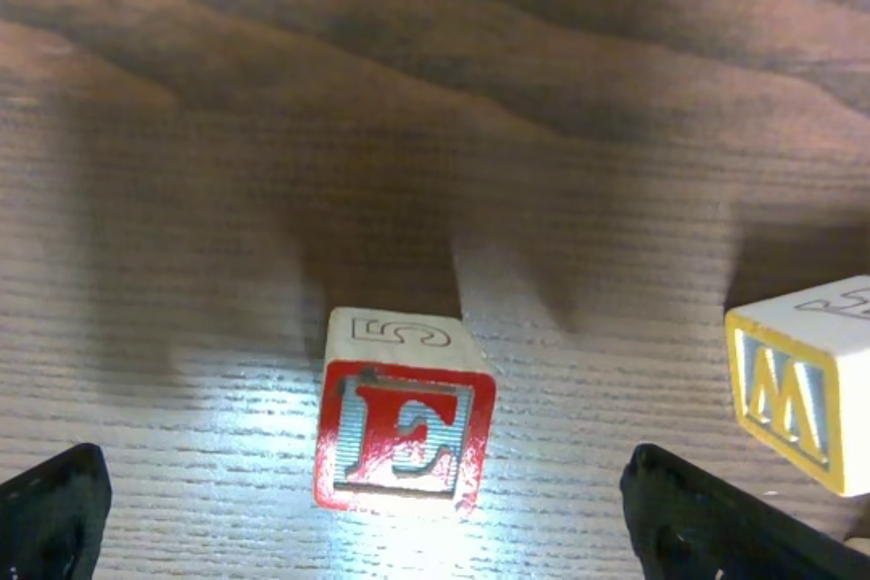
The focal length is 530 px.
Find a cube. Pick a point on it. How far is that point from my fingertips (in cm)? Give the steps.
Where the fingertips would meet: pixel (354, 475), depth ≈ 9.5 cm
Cube: pixel (798, 335), depth ≈ 10.0 cm
Forward = object depth − fingertip depth = 10.0 − 9.5 = 0.5 cm
Right of the fingertips ≈ 8.5 cm
Down from the fingertips ≈ -2.5 cm
Total distance = √(forward² + right² + down²) = √(0.5² + 8.5² + (-2.5)²) = 8.9 cm
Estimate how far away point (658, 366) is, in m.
0.123
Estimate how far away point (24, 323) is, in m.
0.119
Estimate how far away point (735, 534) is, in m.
0.065
